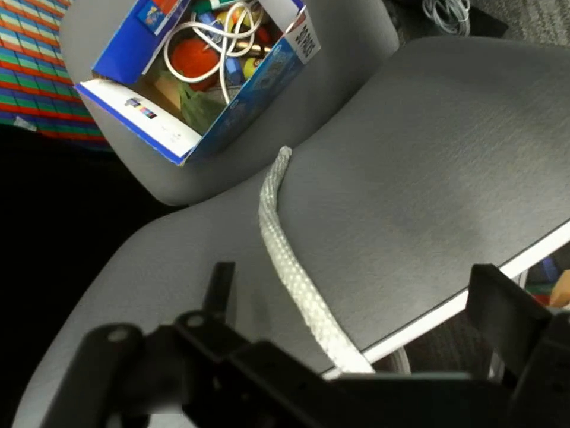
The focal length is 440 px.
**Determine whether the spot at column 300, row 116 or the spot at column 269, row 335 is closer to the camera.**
The spot at column 269, row 335.

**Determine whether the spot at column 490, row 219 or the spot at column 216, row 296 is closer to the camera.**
The spot at column 216, row 296.

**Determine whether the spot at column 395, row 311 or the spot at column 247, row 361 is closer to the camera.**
The spot at column 247, row 361.

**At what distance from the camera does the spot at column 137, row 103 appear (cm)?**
56.4 cm.

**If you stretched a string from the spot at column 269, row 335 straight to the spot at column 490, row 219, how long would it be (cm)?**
12.7 cm.

